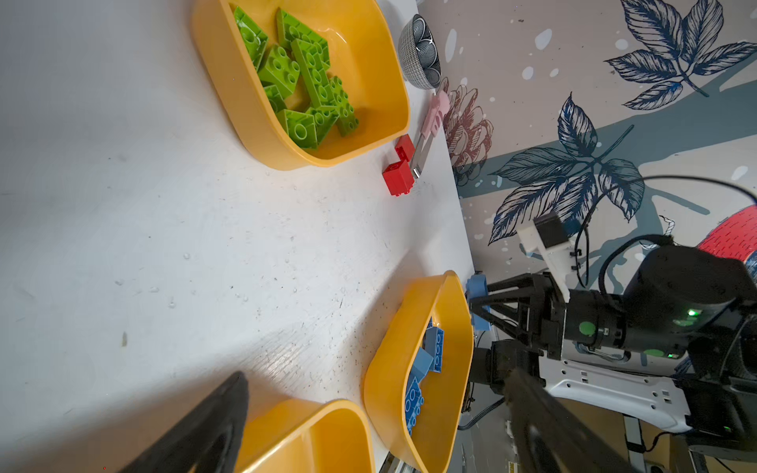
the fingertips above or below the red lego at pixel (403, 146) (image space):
below
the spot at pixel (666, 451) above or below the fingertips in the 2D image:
below
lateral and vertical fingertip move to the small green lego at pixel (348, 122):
0.033 meters left / 0.051 meters up
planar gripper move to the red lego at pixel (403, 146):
0.050 meters right / 0.004 meters up
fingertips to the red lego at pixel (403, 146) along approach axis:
0.405 meters
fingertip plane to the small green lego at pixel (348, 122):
0.303 meters
